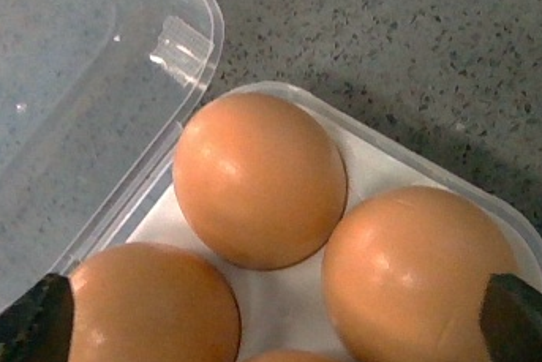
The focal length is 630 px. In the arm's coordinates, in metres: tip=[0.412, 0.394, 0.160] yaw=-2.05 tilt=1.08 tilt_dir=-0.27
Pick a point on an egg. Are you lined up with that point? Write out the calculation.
Egg: pixel (155, 320)
Where the gripper would land if lowered vertically: (320, 345)
Gap right in the picture ≈ -0.034 m
Gap up in the picture ≈ 0.005 m
Picture right, in the arm's axes = (cos(yaw), sin(yaw)) = (cos(-2.05), sin(-2.05)) = (-0.461, -0.887)
Picture up, in the arm's axes = (-sin(yaw), cos(yaw)) = (0.887, -0.461)
Move = gap right · picture right + gap up · picture up = -0.034 · (-0.461, -0.887) + 0.005 · (0.887, -0.461) = (0.020, 0.028) m
Target = tip + move = (0.412, 0.394) + (0.020, 0.028) = (0.432, 0.422) m
Distance to move = √(0.020² + 0.028²) = 0.034 m
Lined up (within 0.02 m)? 0.034 ≥ 0.02, so no
